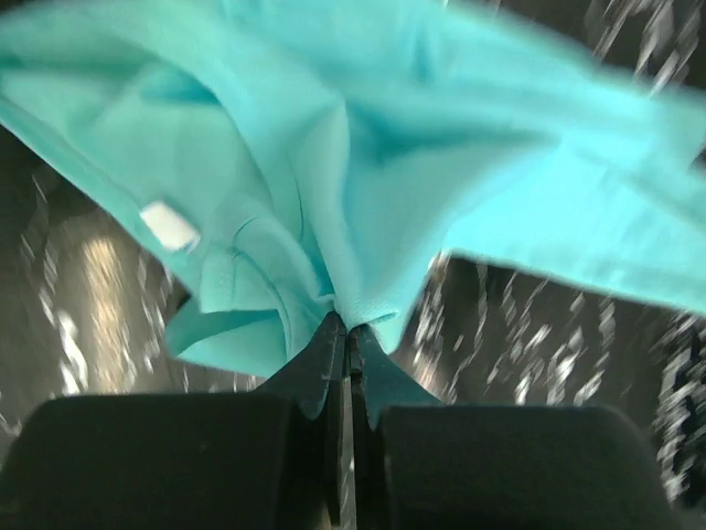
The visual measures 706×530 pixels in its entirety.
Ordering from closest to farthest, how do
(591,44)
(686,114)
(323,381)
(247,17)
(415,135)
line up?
(323,381), (247,17), (415,135), (591,44), (686,114)

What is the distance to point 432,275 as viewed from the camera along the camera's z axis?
330mm

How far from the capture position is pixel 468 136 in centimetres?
29.3

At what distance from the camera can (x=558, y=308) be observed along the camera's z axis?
0.38 meters

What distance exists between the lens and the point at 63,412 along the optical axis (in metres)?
0.03

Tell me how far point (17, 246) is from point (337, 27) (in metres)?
0.23

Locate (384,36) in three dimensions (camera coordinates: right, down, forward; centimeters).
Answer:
(1.9, -14.8, 27.2)

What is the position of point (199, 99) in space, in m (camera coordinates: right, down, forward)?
(-0.083, -0.091, 0.229)

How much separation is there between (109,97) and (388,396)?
22.2cm

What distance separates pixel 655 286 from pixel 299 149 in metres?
0.35

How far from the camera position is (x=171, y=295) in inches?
10.64

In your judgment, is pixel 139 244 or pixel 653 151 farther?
pixel 653 151

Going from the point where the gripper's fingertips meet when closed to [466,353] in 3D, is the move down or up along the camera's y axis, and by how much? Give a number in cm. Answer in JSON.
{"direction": "down", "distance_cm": 5.1}

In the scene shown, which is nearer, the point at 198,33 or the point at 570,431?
the point at 570,431

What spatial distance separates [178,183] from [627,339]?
421mm

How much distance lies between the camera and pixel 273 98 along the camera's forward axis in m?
0.23

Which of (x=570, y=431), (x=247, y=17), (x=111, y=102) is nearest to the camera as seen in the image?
(x=570, y=431)

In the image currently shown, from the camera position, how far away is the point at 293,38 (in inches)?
10.02

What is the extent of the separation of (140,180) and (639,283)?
40.9cm

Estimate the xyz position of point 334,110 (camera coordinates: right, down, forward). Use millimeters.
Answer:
(-11, -86, 234)

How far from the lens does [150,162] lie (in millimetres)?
227

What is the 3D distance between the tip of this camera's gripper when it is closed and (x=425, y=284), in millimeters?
188

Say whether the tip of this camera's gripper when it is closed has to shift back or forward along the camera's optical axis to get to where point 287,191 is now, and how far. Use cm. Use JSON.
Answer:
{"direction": "forward", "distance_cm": 7.7}

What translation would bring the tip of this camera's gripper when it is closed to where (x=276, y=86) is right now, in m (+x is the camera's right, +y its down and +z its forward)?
(-0.040, -0.116, 0.077)

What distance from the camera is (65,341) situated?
0.26 metres

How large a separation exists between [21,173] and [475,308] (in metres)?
0.32
